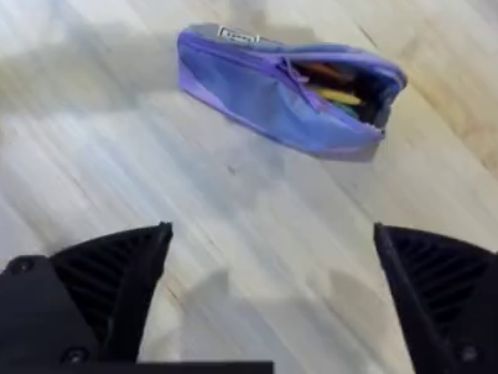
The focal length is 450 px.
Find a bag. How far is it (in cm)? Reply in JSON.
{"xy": [310, 94], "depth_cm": 40.3}
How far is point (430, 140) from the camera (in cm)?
48.8
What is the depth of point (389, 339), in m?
0.46
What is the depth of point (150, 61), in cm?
48.0
